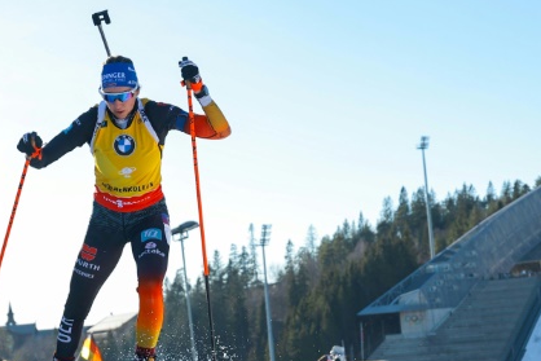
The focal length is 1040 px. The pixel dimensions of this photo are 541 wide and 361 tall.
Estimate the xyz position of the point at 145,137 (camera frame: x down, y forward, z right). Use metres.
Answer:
(-0.27, 6.69, -0.80)

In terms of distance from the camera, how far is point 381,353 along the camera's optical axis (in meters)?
39.1

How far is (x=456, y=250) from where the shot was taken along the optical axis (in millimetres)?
41491

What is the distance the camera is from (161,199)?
681cm

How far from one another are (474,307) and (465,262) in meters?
2.13

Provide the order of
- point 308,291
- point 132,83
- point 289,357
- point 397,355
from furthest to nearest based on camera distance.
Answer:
1. point 308,291
2. point 289,357
3. point 397,355
4. point 132,83

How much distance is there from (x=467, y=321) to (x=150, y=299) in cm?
3387

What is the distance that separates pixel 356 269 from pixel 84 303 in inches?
2136

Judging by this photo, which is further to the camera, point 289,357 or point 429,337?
point 289,357

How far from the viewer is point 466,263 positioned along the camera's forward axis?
41587 millimetres

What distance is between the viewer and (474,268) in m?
42.1

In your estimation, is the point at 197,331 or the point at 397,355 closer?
the point at 397,355

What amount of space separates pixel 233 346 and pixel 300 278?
20.5ft

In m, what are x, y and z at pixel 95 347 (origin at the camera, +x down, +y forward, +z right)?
(2.09, 13.05, -2.19)

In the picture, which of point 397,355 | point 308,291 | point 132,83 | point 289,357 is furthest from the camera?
point 308,291

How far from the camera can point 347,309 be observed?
5808cm

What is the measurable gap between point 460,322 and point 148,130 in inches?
1337

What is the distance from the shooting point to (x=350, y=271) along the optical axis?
60.1 meters

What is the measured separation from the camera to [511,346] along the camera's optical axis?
121 feet

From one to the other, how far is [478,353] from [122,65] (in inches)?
1274

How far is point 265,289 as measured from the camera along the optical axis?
45552 millimetres

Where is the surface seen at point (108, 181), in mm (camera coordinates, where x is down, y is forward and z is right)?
(9, 6682, -1036)
